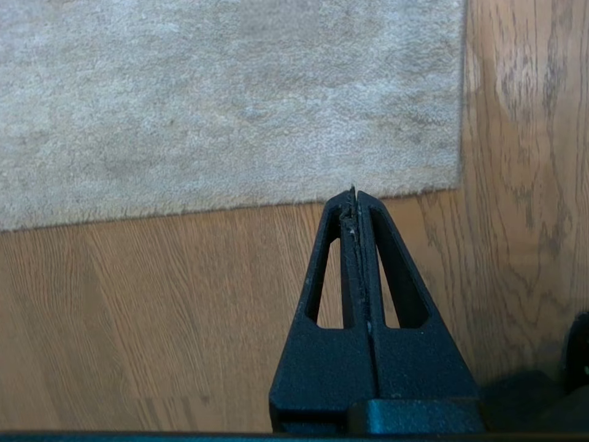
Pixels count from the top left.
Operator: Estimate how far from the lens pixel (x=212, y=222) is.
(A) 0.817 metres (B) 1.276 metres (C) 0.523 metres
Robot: (C)
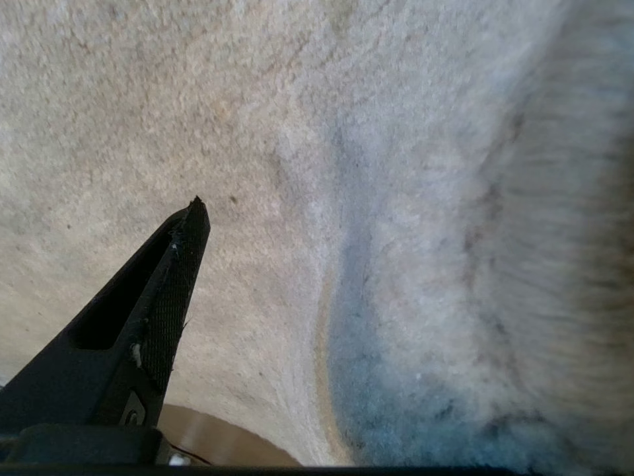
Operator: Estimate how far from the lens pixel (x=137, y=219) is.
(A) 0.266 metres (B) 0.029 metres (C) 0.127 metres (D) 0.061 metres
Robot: (A)
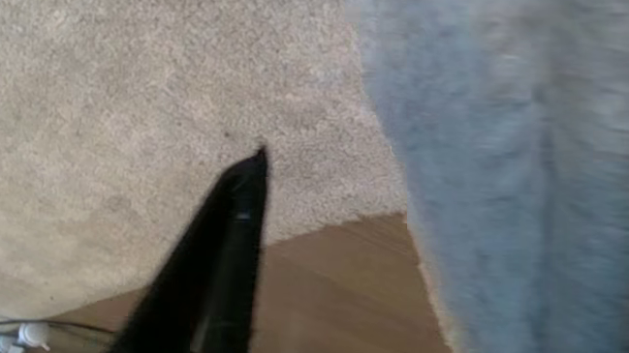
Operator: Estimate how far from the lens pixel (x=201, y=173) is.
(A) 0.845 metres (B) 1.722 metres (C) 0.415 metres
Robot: (C)
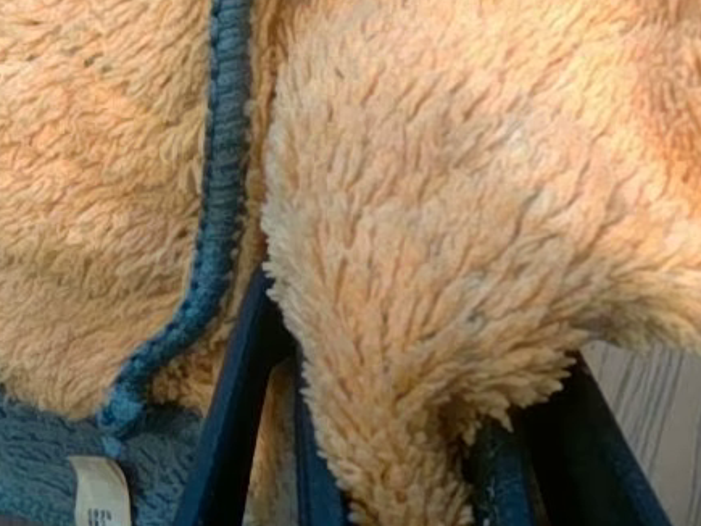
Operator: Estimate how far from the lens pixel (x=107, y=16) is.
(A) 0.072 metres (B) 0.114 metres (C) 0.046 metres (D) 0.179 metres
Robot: (B)
